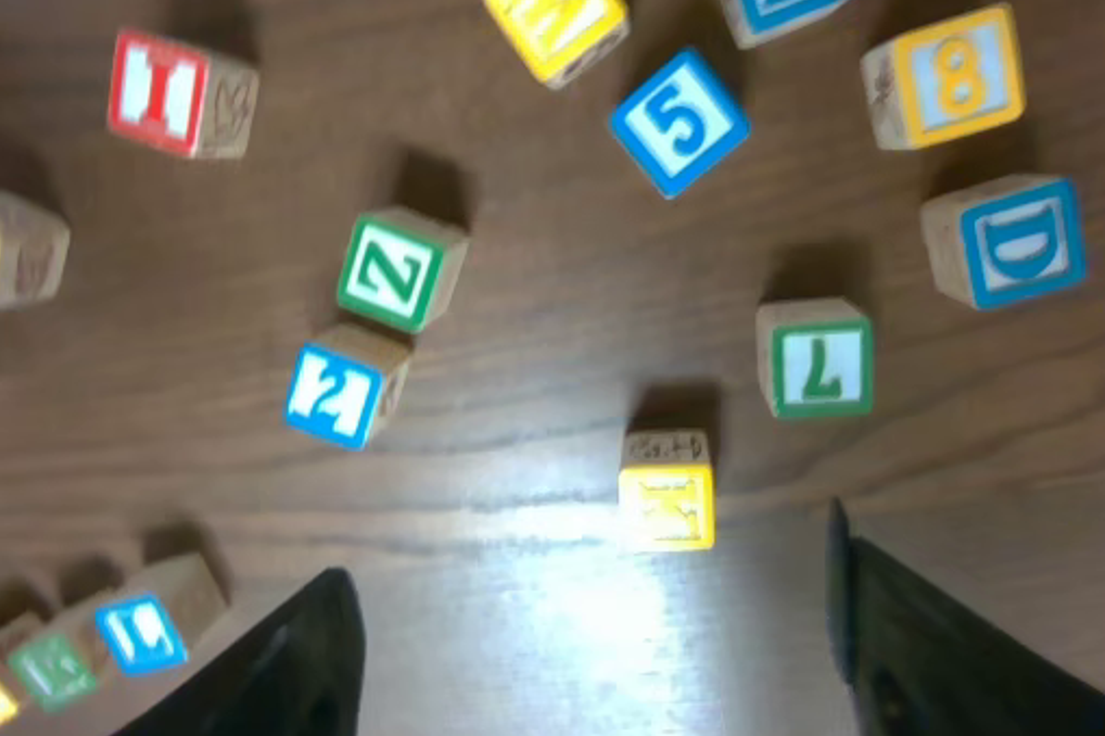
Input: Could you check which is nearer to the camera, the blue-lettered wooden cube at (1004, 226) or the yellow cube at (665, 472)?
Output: The blue-lettered wooden cube
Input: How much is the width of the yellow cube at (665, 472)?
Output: 3.0 cm
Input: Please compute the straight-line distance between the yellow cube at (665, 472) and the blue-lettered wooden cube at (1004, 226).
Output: 12.1 cm
